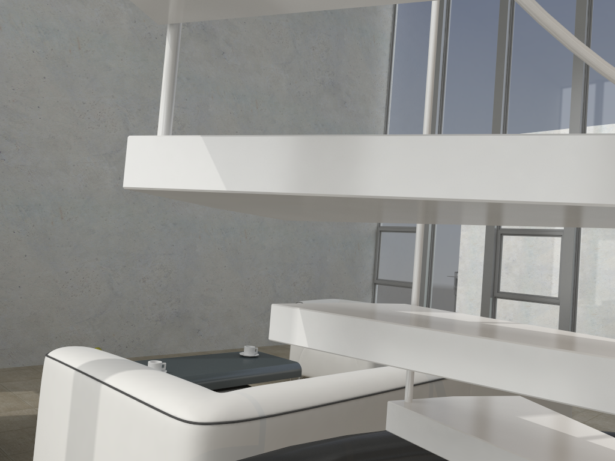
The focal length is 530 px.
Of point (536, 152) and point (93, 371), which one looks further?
point (93, 371)

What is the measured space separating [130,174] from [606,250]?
6.15 meters

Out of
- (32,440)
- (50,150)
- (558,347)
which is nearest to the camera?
(558,347)

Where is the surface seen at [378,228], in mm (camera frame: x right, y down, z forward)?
(1041, -22, 7790)

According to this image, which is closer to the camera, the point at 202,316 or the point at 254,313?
the point at 202,316

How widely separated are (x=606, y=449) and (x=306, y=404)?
764 millimetres

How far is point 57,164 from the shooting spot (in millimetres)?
4564

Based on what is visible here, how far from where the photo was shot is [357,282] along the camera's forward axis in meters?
7.51

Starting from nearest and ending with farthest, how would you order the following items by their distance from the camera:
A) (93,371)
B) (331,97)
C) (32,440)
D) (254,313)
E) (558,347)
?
1. (558,347)
2. (93,371)
3. (32,440)
4. (254,313)
5. (331,97)

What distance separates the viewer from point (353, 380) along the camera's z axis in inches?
65.5

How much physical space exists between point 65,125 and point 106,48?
83cm

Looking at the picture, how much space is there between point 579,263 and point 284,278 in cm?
335

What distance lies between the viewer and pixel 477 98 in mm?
6921

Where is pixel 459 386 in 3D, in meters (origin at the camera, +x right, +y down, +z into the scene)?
(0.58, 0.60, 2.05)

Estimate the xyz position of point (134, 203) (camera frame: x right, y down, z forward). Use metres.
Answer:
(-1.65, -0.26, 5.08)

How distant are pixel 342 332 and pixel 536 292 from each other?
19.7 feet

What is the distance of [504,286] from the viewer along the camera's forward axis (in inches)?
253

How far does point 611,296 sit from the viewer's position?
5626mm

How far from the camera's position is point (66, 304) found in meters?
4.64

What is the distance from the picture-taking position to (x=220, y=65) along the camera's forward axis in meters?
5.75

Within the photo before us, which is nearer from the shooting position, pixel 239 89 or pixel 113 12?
pixel 113 12

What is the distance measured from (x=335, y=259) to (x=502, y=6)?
3837 mm

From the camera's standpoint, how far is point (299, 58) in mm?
6608
